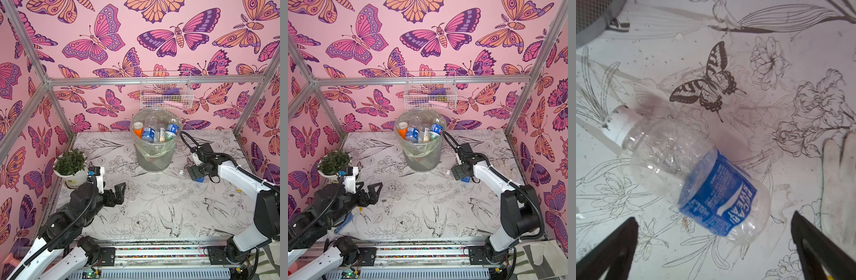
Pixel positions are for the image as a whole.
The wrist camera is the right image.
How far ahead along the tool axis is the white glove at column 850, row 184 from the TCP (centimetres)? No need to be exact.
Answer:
Roughly 12 centimetres ahead of the tips.
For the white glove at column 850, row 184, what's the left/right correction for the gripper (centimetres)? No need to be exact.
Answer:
About 21 centimetres right.
